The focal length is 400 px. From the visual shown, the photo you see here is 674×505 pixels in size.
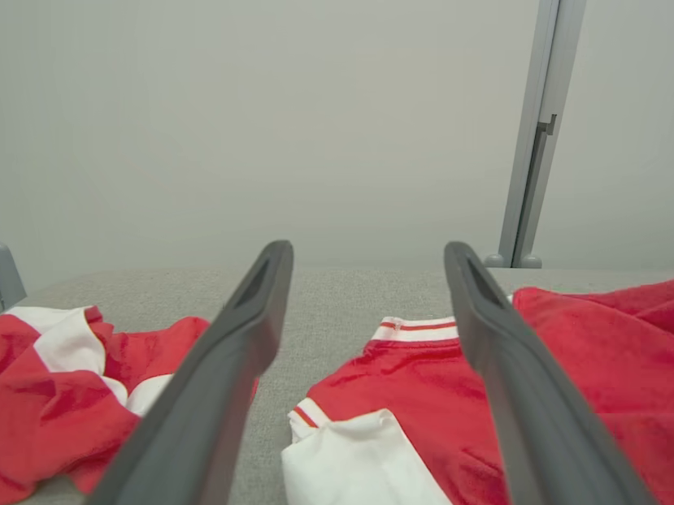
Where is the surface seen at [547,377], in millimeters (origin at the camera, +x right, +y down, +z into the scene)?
(36, 21, 65)

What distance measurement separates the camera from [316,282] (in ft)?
1.409

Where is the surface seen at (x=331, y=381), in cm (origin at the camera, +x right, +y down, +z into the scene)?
(-0.3, 8.7, 27.4)

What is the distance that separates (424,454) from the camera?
0.699 ft

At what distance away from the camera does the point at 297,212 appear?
28.64 inches

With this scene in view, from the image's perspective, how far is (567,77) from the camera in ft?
1.914

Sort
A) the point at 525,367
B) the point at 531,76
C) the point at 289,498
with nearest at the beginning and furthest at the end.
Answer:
the point at 525,367 < the point at 289,498 < the point at 531,76

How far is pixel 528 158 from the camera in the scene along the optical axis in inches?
25.67

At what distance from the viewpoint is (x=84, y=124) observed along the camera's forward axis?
0.688 metres

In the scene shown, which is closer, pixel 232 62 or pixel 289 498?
pixel 289 498

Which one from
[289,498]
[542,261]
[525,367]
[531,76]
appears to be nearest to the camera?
[525,367]

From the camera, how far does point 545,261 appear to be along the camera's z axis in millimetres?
733

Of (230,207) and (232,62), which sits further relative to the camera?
(230,207)

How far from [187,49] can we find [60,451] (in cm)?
58.5

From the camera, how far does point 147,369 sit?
279 mm

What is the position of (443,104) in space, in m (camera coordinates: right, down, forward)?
(0.174, -0.241, 0.621)

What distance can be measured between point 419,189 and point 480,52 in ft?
0.788

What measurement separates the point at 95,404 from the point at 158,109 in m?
0.557

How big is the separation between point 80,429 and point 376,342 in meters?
0.178

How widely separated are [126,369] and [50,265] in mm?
665

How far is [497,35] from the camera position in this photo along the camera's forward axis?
56.7cm

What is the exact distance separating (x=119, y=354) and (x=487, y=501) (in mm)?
255
